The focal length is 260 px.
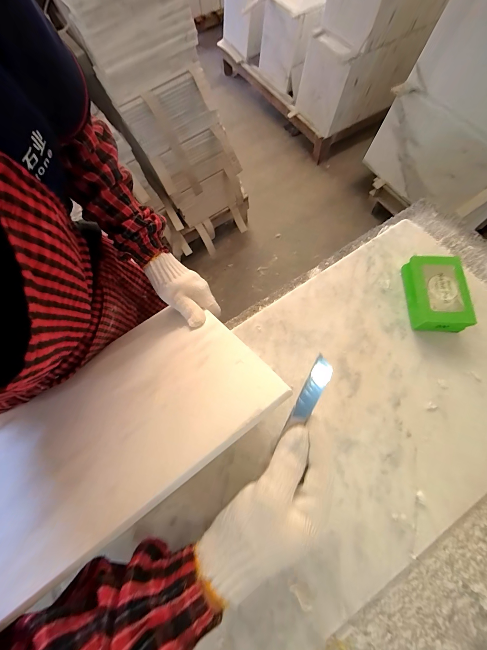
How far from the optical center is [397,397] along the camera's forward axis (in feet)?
0.99

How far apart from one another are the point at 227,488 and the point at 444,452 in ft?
0.79

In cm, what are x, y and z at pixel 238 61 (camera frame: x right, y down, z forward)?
(-3.0, -167.9, 164.8)

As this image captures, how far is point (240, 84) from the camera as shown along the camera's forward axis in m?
1.71

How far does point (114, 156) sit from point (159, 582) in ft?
1.39

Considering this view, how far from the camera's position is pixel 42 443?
0.31m

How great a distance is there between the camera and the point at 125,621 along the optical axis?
16.6 cm

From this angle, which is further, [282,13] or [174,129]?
[282,13]

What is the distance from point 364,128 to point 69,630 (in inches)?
73.93

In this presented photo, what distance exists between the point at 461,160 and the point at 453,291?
95.7 cm

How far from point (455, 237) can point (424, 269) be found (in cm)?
11.0

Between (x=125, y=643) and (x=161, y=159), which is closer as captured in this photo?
(x=125, y=643)

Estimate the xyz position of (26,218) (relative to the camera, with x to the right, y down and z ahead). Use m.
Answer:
(-0.149, -0.073, 0.179)

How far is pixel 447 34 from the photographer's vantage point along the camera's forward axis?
0.81m

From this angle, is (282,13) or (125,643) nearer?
(125,643)

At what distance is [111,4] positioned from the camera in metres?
0.70

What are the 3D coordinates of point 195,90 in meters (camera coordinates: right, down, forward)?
(-0.161, -0.783, 0.864)

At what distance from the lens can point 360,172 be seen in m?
1.42

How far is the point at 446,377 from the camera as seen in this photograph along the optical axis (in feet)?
1.00

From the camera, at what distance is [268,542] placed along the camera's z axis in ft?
0.60

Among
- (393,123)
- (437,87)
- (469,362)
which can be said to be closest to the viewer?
(469,362)

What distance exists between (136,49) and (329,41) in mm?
889

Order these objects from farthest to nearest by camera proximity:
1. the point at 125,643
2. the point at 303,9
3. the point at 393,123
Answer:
the point at 303,9, the point at 393,123, the point at 125,643
